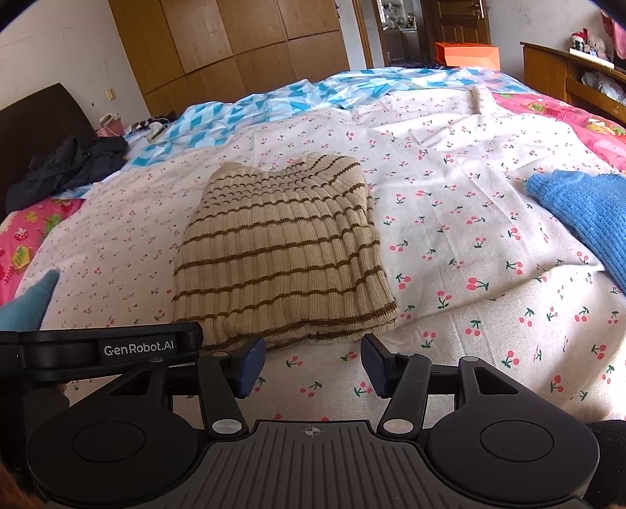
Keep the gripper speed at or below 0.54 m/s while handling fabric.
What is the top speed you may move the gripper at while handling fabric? 0.54 m/s
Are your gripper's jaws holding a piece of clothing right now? No, the jaws are empty.
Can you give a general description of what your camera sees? A striped knitted garment lies on a bed with a cherry-print sheet, with other fabrics around it and wooden furniture in the background, seen past a black gripper.
Range to the point at column 229, row 40? In m, please. ~1.629 m.
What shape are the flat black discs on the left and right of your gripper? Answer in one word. Round
